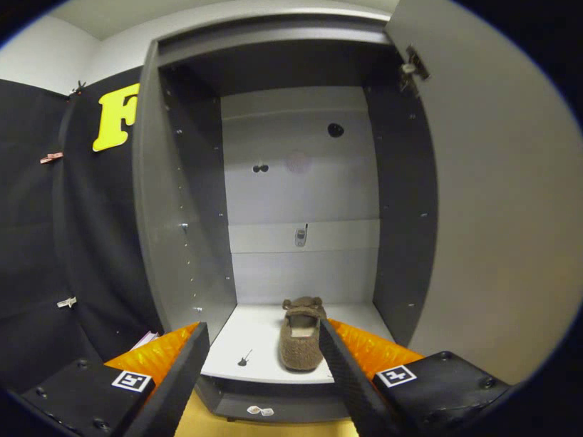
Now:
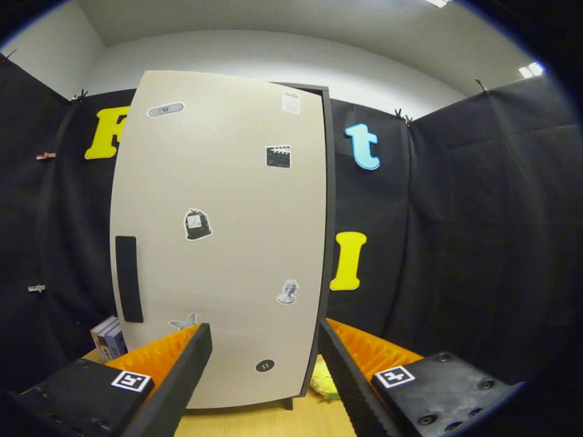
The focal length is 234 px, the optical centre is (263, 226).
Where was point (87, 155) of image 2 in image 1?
[96, 147]
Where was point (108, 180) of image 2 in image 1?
[126, 168]
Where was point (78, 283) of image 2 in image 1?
[111, 292]
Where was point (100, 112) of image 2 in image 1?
[102, 99]
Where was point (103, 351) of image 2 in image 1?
hidden
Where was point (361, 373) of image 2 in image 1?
on the gripper
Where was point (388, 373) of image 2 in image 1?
on the gripper
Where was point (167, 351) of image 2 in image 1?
on the gripper
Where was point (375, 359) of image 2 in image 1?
on the gripper
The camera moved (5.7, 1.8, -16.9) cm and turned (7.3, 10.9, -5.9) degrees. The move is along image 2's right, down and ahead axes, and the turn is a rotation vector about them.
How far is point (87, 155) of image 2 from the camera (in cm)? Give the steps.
Same point in image 1: (96, 147)
Lens distortion: too large to triangulate
Estimated depth ~ 70.1 cm
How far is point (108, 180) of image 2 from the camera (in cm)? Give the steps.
Same point in image 1: (126, 168)
Lens distortion: too large to triangulate
Estimated depth ~ 71.9 cm
